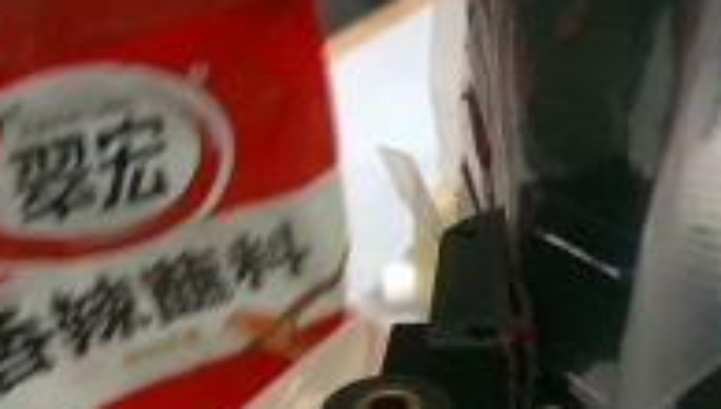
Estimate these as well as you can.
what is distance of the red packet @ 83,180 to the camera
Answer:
about 25.0cm
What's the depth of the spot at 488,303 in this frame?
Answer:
about 8.8cm
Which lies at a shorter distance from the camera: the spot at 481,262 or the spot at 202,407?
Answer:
the spot at 481,262
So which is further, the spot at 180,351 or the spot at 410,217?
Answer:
the spot at 410,217
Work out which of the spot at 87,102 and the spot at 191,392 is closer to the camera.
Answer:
the spot at 87,102
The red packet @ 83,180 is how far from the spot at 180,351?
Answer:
about 7.7cm
